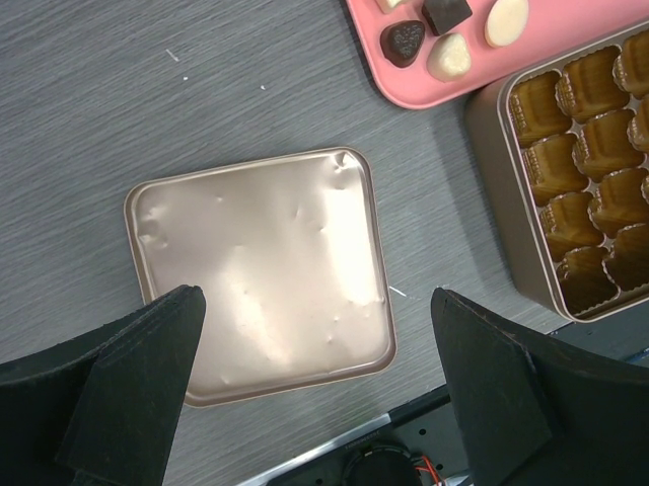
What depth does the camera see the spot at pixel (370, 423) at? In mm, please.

From the viewpoint of this photo, the spot at pixel (370, 423) is 349 mm away.

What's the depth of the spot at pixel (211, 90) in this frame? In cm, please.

The spot at pixel (211, 90) has a depth from the camera of 28.9 cm.

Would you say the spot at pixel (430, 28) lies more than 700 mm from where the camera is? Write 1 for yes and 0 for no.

0

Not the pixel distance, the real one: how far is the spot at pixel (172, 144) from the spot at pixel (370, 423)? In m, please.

The vector from the spot at pixel (172, 144) to the spot at pixel (370, 423) has a length of 0.283 m.

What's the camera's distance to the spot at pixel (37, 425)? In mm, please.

Relative to the camera, the spot at pixel (37, 425) sits at a depth of 63 mm.

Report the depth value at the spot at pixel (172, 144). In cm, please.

The spot at pixel (172, 144) has a depth from the camera of 29.3 cm.

